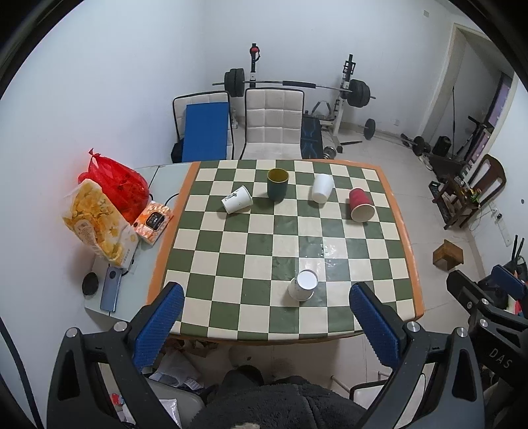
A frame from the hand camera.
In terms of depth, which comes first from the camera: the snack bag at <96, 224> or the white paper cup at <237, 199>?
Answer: snack bag
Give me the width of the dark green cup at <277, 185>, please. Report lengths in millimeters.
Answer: 68
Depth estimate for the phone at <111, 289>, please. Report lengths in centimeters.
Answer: 51.3
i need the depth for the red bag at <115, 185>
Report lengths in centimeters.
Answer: 55.7
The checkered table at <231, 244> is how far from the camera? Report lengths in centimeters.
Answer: 63.5
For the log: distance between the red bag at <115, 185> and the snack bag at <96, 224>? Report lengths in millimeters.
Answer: 198
